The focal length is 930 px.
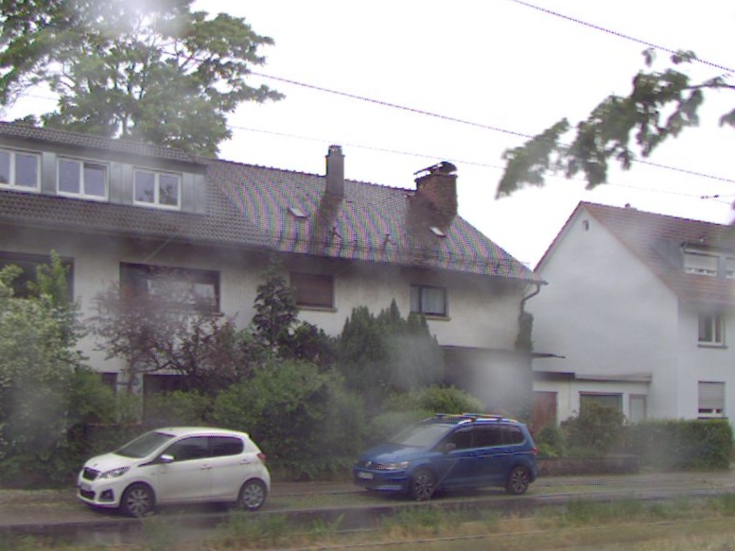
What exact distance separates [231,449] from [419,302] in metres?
16.0

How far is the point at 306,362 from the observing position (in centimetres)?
2277

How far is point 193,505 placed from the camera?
53.5ft

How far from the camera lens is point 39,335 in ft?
58.1

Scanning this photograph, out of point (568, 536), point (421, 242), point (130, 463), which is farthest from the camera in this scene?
point (421, 242)

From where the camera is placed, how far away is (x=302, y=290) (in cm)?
2912

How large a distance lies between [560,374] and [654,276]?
6250 millimetres

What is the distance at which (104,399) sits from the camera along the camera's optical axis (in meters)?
19.1

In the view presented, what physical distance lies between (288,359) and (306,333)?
38.6 inches

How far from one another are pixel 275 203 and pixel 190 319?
9.59 m

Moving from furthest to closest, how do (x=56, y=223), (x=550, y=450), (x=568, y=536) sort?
(x=550, y=450), (x=56, y=223), (x=568, y=536)

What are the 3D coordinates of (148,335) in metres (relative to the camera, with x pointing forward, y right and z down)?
(21.42, -5.16, 1.32)

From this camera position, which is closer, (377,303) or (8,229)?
(8,229)

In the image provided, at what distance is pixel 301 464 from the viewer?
22382 mm

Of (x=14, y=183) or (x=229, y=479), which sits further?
(x=14, y=183)

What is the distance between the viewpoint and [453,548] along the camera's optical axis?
978 centimetres

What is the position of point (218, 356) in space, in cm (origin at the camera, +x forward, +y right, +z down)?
(2268, -370, 191)

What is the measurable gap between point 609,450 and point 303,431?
11.3 m

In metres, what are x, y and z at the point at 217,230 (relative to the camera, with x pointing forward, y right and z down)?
(26.64, -4.33, -1.25)

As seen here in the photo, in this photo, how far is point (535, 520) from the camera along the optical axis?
13919mm

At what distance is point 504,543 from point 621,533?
2528mm

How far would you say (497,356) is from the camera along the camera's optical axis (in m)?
33.5
